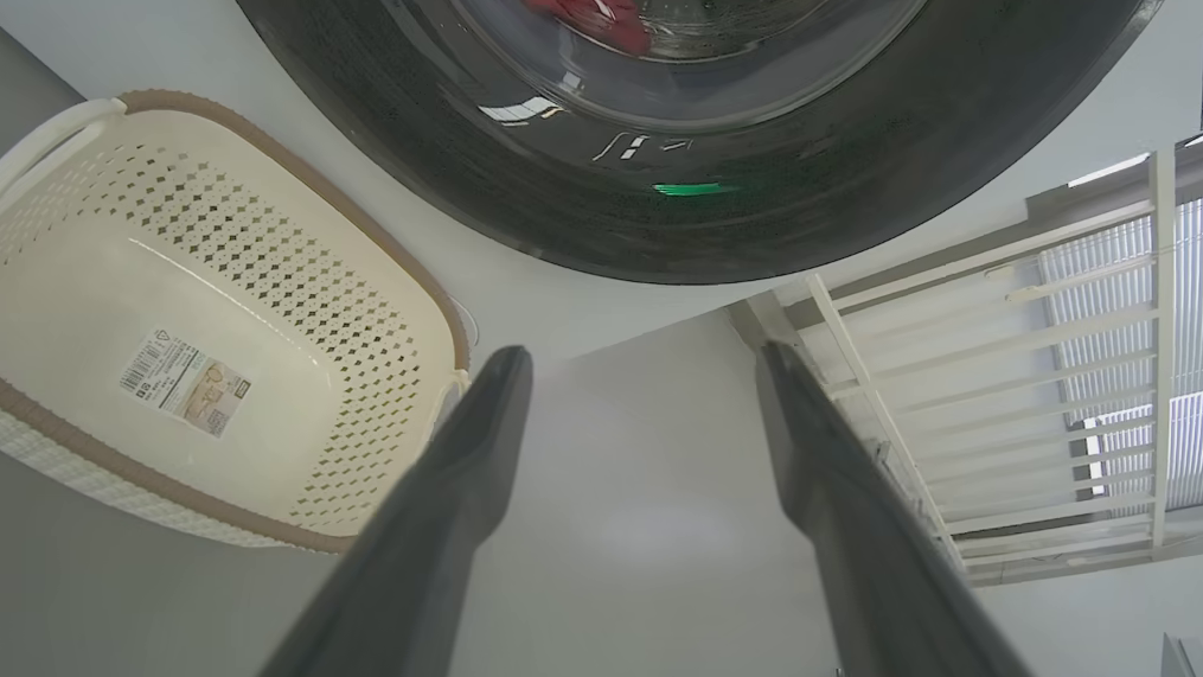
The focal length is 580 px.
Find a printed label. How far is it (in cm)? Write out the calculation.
Pixel: (181, 382)
Endpoints: (135, 354), (234, 414)
Size in pixels = √((234 - 135)² + (414 - 354)²) = 116 px
True size ≈ 7.8 cm
Depth = focal length · true size / size in pixels = 580 · 7.8 / 116 = 39.0 cm
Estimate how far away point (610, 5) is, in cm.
39.7
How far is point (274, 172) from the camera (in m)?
0.398
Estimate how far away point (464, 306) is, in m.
0.508
